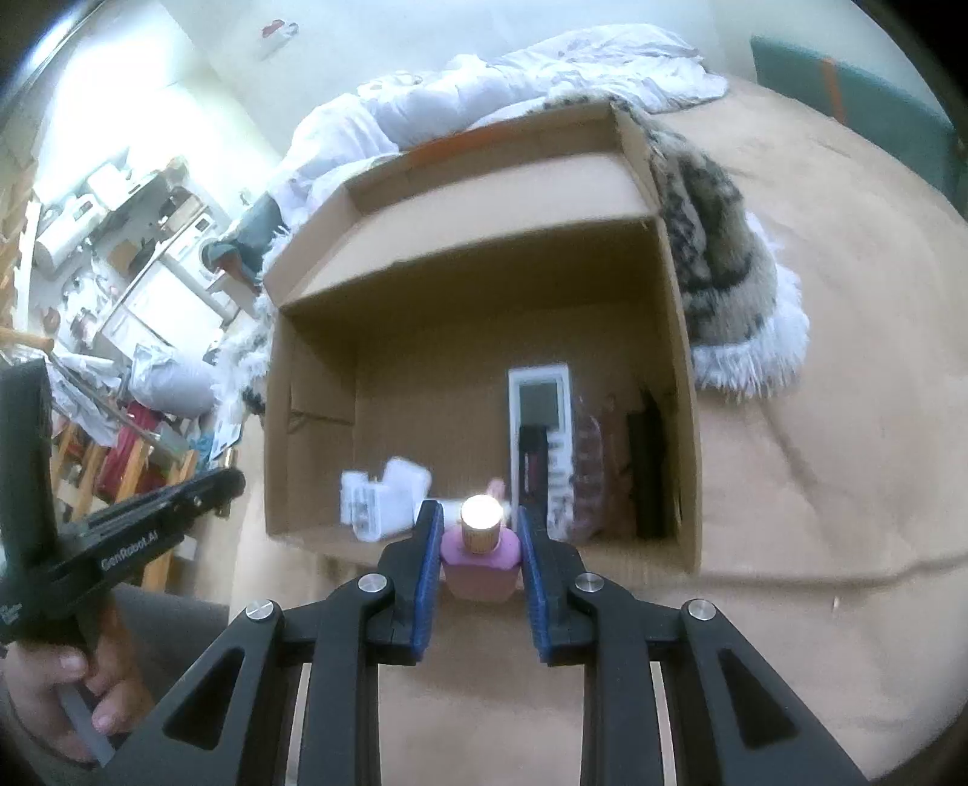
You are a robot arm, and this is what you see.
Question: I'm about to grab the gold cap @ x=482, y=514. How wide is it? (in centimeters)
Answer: 1.1 cm.

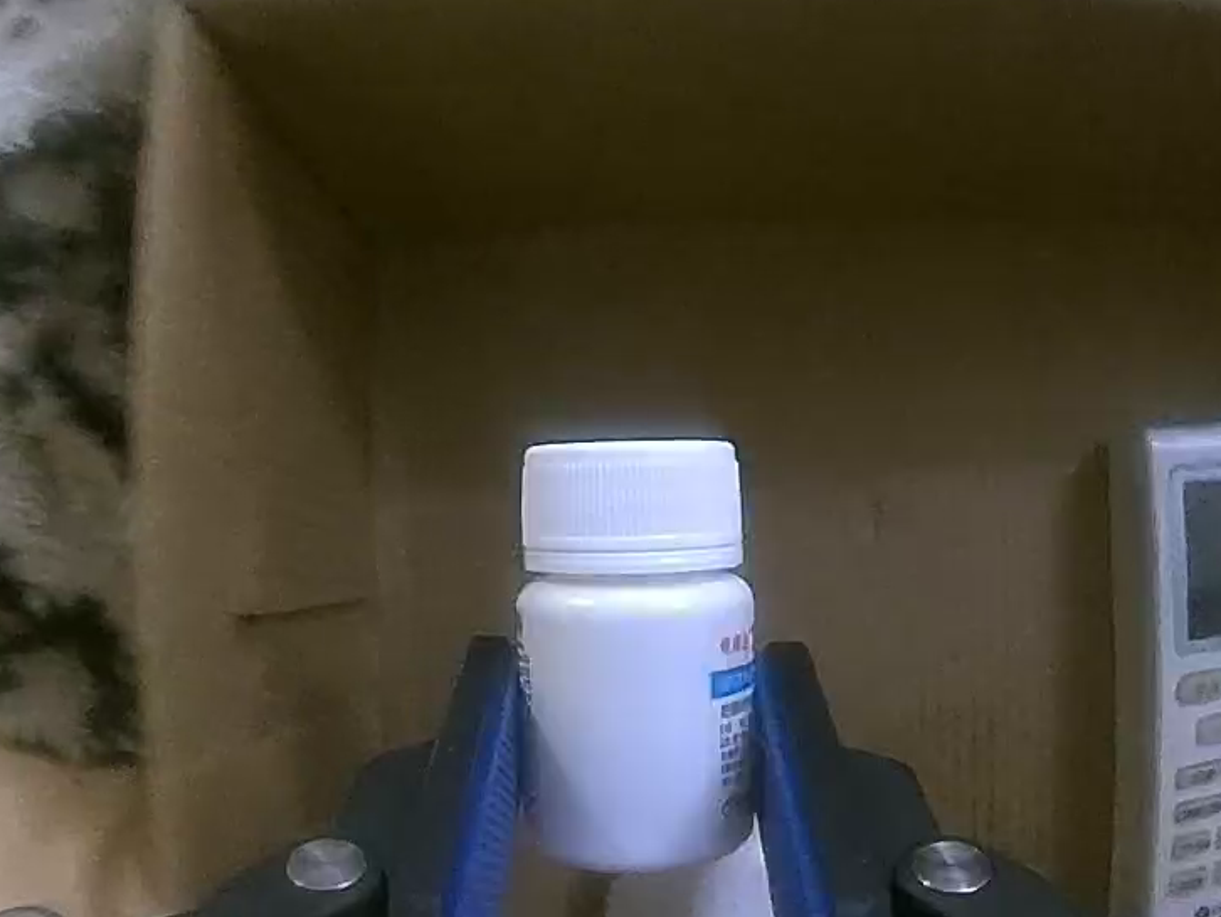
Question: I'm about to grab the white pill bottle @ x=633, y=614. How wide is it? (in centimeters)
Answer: 2.5 cm.

